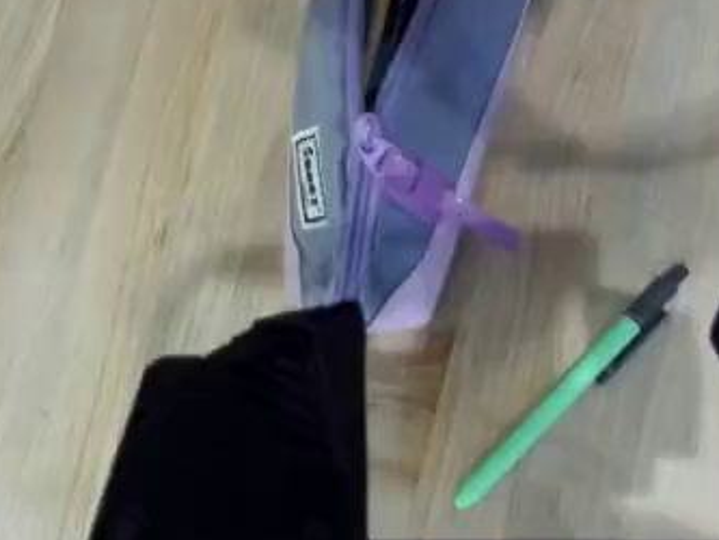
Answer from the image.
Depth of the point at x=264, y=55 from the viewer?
around 37.8 cm
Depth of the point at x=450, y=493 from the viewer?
around 35.8 cm
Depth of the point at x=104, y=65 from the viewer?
around 38.4 cm
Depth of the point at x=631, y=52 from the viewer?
around 36.3 cm
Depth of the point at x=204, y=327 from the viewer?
around 37.2 cm
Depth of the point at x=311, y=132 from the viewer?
around 30.3 cm
